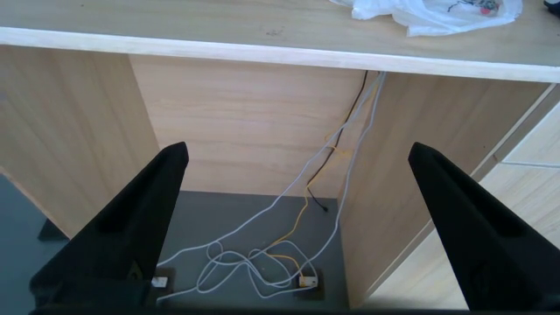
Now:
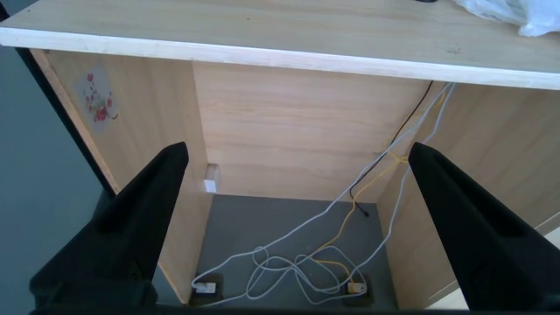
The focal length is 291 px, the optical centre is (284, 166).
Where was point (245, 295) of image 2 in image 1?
[195, 289]
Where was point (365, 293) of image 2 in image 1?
[316, 287]
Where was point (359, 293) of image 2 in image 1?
[309, 287]
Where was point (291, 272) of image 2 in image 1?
[243, 266]
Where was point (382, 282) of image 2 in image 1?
[335, 276]
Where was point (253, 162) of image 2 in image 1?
[206, 157]
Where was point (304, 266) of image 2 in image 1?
[257, 260]
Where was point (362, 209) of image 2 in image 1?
[320, 204]
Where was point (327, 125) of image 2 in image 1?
[272, 119]
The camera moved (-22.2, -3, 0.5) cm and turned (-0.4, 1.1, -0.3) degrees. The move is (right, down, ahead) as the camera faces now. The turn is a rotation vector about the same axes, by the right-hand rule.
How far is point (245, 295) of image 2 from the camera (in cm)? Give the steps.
In image 1: (195, 289)
Lens distortion: small
Without the rotation = (195, 289) rotated by (0.4, -1.1, 0.3) degrees = (188, 287)
Disparity in x = 188 - 245 = -57 px
Pixels from centre = 188 - 284 = -96 px
Depth = (focal length * move right - pixels from centre * move ahead) / disparity = (291 * (-22.2) - (-96) * 0.5) / (-57) = (-6460.2 - (-48)) / (-57) = -6412.2 / (-57) = 112.5 cm
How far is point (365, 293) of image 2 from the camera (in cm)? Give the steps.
In image 1: (316, 287)
Lens distortion: small
Without the rotation = (316, 287) rotated by (0.4, -1.1, 0.3) degrees = (310, 285)
Disparity in x = 310 - 365 = -55 px
Pixels from centre = 310 - 284 = 26 px
Depth = (focal length * move right - pixels from centre * move ahead) / disparity = (291 * (-22.2) - 26 * 0.5) / (-55) = (-6460.2 - 13) / (-55) = -6473.2 / (-55) = 117.7 cm
